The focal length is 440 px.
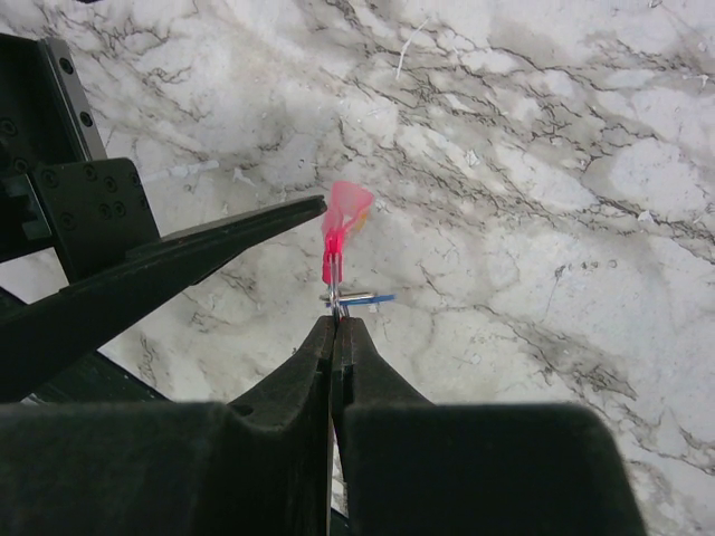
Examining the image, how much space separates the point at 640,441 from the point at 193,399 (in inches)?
13.20

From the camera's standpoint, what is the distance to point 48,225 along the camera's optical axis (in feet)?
0.479

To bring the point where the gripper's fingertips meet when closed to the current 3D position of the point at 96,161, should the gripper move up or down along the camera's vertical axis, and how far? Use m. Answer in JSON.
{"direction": "up", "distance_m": 0.060}

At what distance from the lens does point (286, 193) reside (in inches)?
12.02

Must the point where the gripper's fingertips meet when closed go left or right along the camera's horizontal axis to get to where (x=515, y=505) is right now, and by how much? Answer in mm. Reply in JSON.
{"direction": "right", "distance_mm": 17}

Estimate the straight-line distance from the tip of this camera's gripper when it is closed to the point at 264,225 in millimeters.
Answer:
44

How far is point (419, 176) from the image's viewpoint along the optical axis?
0.298 meters

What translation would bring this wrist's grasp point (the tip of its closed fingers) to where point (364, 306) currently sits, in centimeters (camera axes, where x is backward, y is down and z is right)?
(-16.6, 0.8, 1.1)

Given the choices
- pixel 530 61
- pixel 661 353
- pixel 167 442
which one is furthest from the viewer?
pixel 661 353

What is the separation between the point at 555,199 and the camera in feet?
0.967

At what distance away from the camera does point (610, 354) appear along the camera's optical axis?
1.017 ft

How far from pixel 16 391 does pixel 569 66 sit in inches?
12.75

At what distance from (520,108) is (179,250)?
23.9cm

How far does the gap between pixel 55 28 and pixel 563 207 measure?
1.202 ft

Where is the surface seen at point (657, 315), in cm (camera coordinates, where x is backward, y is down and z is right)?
(-30.3, 3.2, 20.8)

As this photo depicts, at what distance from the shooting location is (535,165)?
0.292 m

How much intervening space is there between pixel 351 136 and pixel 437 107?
60 mm

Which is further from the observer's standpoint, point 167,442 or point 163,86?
point 163,86

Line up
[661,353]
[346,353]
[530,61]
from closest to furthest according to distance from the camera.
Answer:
[346,353] < [530,61] < [661,353]

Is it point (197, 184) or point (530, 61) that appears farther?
point (197, 184)

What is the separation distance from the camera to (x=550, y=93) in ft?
0.931

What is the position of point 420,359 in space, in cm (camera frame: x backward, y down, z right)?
(-31.9, 6.4, 4.4)

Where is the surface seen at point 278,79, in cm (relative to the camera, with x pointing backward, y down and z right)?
(-29.3, -12.7, -5.4)

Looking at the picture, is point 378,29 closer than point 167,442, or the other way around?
point 167,442

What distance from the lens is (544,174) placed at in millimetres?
292

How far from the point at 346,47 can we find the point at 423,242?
139 mm

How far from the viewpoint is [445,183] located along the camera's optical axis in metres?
0.297
